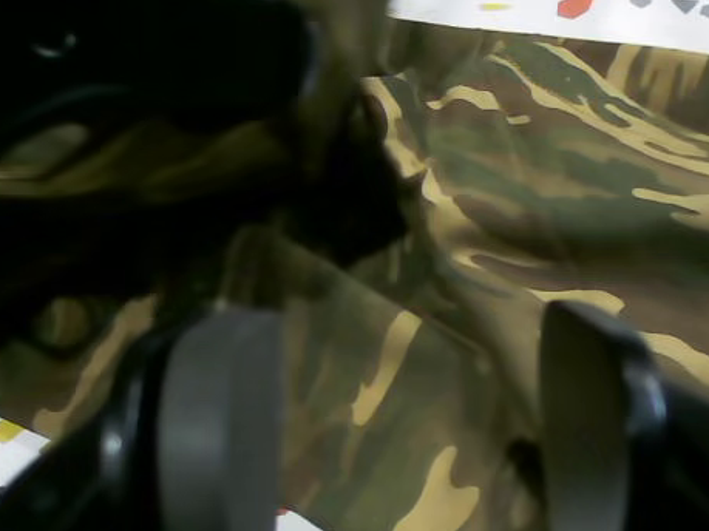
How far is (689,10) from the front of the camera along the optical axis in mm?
359

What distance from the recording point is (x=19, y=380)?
320 millimetres

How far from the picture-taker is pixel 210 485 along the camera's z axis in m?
0.083

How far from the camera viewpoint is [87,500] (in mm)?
77

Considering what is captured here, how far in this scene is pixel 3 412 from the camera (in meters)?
0.322
